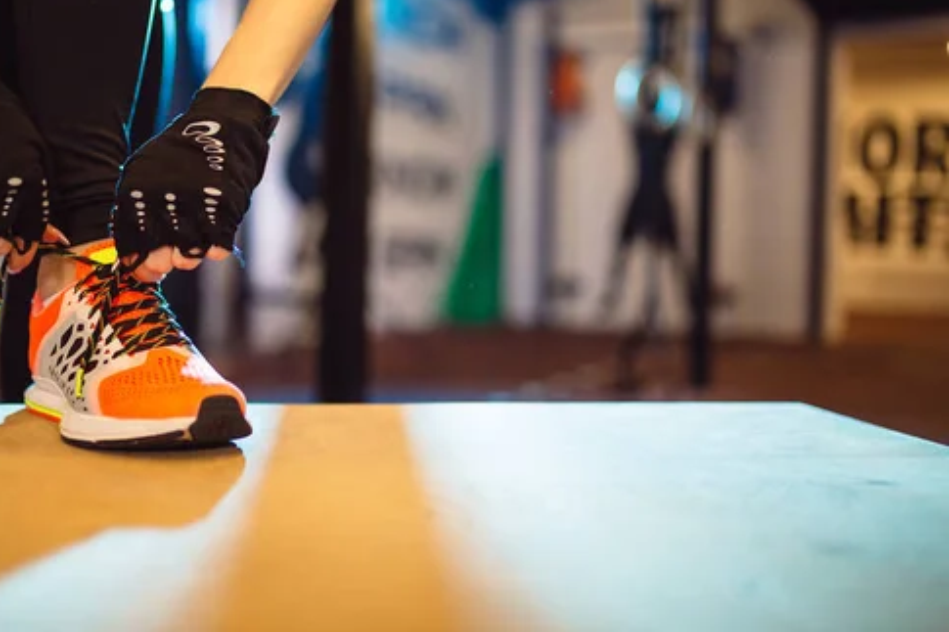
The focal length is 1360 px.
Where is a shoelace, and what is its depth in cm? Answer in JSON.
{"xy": [112, 308], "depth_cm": 110.6}
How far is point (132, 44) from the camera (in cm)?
113.4
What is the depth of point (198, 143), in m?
1.068
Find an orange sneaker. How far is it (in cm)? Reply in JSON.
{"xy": [124, 366], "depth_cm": 108.7}
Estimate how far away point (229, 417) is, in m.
1.077
